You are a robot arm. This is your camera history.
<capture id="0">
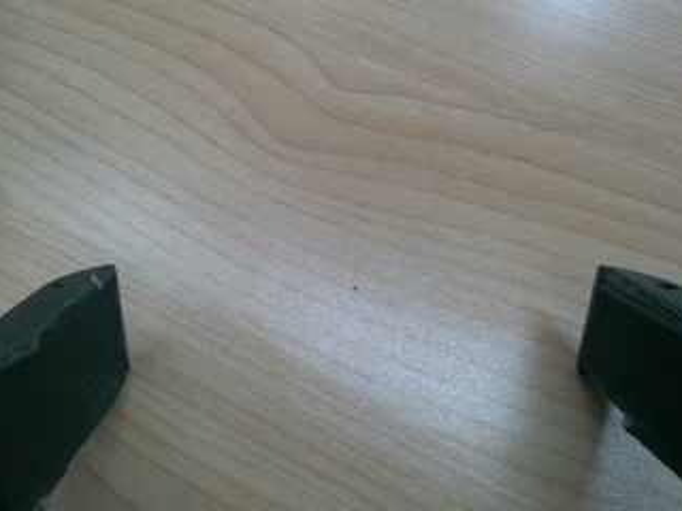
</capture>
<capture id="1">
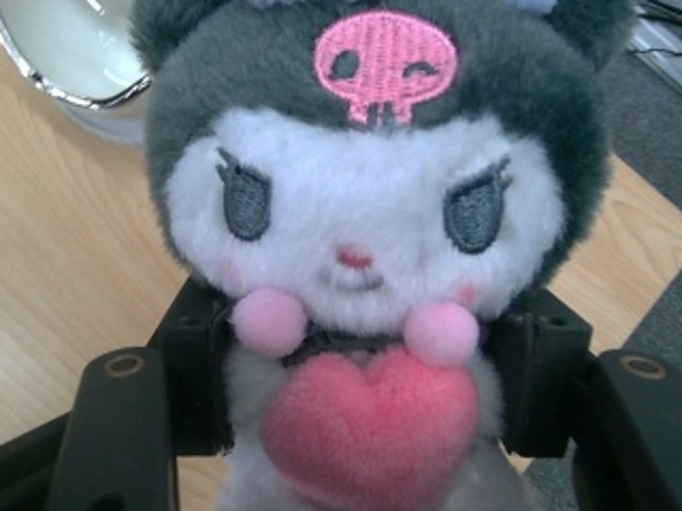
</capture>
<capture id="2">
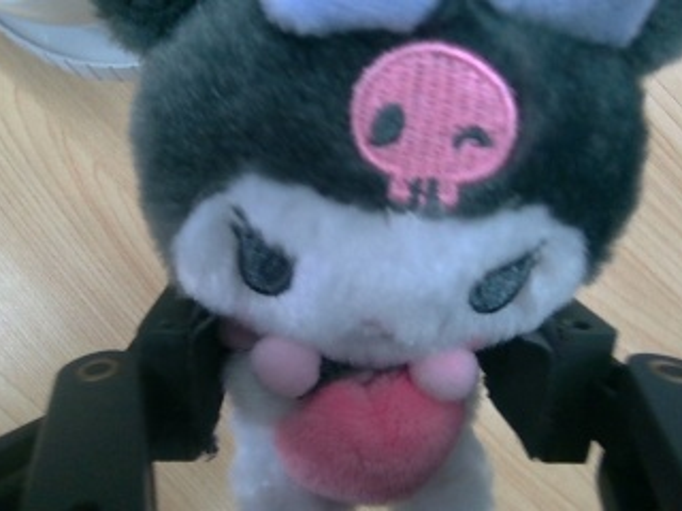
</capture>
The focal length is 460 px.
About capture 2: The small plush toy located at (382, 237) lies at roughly 6.4 cm from the camera.
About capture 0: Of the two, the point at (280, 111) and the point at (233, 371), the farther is the point at (280, 111).
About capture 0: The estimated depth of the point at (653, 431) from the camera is 7.4 cm.
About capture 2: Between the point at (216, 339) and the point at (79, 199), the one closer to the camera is the point at (216, 339).
